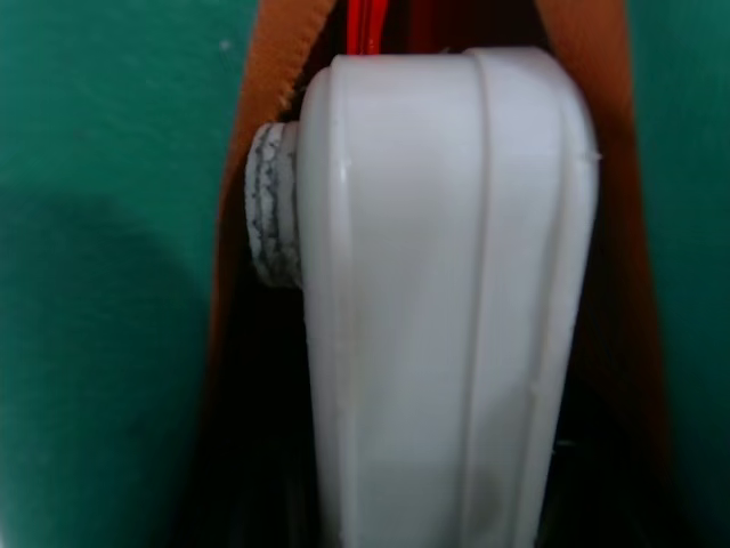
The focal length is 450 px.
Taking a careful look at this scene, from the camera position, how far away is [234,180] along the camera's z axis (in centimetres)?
6.0

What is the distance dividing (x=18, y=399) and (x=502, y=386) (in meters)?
0.061

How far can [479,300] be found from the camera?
0.178 ft

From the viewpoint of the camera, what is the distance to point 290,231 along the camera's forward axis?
0.059 meters

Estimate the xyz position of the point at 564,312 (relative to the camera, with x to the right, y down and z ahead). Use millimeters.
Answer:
(25, 4, 55)

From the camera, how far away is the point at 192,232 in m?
0.058

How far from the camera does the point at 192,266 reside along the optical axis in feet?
0.192

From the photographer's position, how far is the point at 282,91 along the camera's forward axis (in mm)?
64

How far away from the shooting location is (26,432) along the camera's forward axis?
0.189 ft

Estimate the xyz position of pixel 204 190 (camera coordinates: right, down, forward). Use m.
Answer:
(-0.021, -0.011, 0.058)

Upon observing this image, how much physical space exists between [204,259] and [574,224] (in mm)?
47

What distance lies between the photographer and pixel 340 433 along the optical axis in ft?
0.185

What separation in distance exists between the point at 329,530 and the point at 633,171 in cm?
6.1

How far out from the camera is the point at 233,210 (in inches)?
2.41

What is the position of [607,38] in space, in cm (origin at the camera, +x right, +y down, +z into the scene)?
(3.0, -3.0, 5.5)

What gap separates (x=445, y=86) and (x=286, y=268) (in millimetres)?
30

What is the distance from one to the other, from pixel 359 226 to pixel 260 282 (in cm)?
1.9

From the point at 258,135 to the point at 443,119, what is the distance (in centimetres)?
2.4
